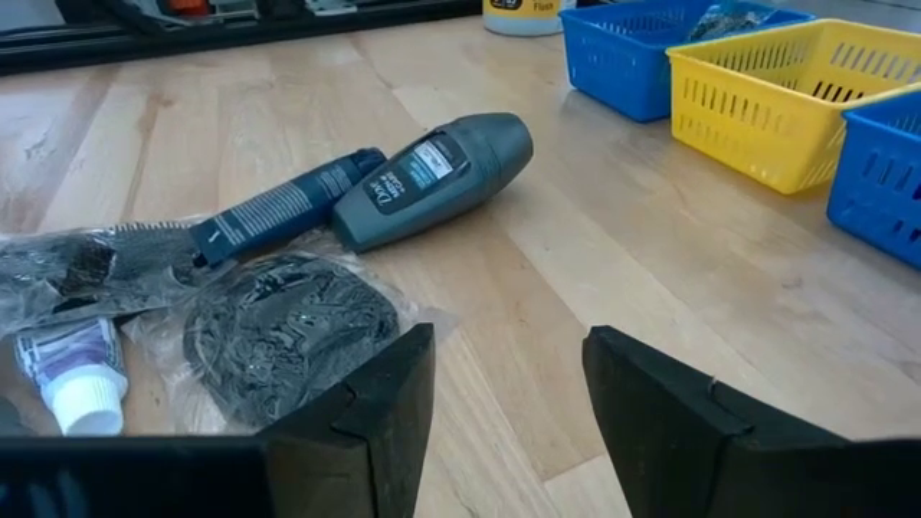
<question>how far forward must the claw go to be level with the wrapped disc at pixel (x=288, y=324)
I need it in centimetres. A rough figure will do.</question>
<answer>6 centimetres</answer>
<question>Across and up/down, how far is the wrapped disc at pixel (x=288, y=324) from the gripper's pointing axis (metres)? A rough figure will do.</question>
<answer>0.08 metres to the left, 0.03 metres down</answer>
